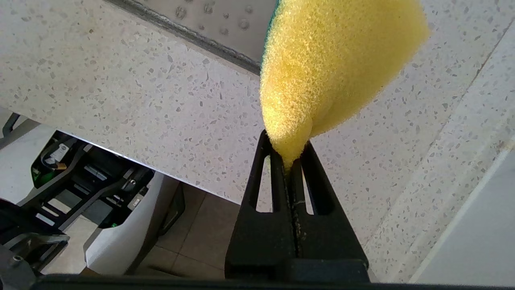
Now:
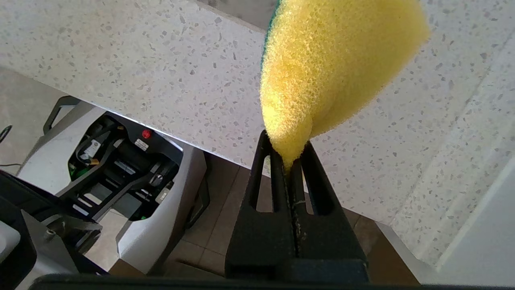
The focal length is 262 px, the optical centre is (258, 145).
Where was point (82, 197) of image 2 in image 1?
[47, 205]
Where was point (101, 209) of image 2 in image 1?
[68, 218]
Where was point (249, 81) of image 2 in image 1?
[234, 120]
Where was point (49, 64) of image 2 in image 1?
[26, 94]
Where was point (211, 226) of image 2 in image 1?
[185, 231]
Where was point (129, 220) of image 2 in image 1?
[99, 227]
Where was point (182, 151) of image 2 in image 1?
hidden
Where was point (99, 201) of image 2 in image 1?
[66, 209]
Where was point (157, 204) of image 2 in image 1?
[129, 210]
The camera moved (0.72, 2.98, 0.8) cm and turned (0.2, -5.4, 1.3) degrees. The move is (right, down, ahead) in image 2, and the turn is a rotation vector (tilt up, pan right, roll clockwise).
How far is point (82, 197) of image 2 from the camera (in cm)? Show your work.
Match in image 1: (47, 205)
Lens distortion: small
Without the rotation = (47, 205) rotated by (-0.2, 5.4, -1.3) degrees = (86, 206)
Shift in y = 206 - 197 = 9 px, too small to triangulate
Depth ~ 76.5 cm
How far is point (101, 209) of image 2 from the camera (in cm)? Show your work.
Match in image 1: (68, 218)
Lens distortion: small
Without the rotation = (68, 218) rotated by (-0.2, 5.4, -1.3) degrees = (105, 218)
Shift in y = 218 - 209 = 9 px, too small to triangulate
Depth ~ 77.9 cm
